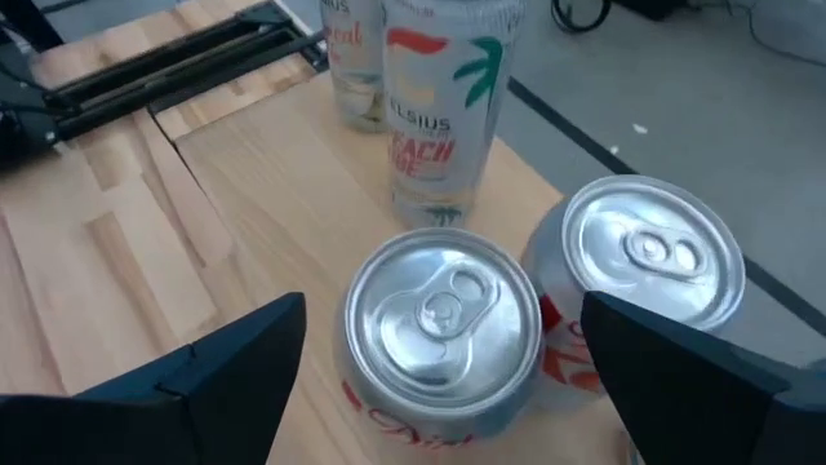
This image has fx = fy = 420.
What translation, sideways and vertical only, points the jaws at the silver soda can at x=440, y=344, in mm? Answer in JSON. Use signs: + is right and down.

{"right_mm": -2, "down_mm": 13}

